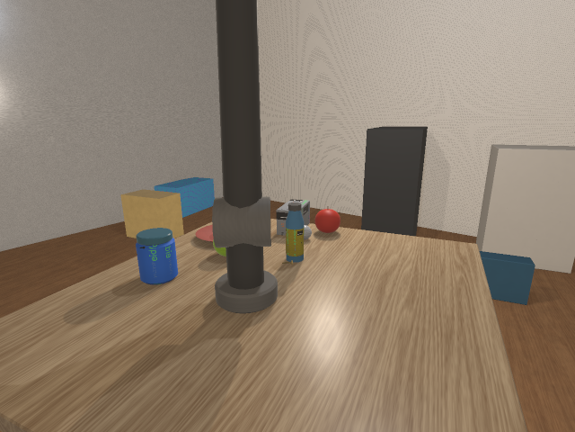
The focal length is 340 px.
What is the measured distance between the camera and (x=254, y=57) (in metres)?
0.542

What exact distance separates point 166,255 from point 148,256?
3.3 cm

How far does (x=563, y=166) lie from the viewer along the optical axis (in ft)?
7.276

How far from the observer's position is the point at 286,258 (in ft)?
2.625

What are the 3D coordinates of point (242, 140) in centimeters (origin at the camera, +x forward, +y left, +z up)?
(54.2, 7.3, 12.0)

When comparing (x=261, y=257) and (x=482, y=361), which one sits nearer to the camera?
(x=482, y=361)

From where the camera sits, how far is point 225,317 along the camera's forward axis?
571 mm

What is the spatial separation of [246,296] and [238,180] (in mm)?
195

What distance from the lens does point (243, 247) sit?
0.569 metres

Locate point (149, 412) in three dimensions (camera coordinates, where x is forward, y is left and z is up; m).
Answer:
(0.386, 0.158, -0.224)

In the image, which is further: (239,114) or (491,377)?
(239,114)

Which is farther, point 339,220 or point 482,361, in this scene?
point 339,220

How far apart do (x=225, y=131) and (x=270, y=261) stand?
34.9 cm

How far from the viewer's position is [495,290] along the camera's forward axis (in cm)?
201.3

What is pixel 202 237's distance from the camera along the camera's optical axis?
91.9 centimetres

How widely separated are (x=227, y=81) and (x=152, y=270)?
387 millimetres

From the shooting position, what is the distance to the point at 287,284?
680mm
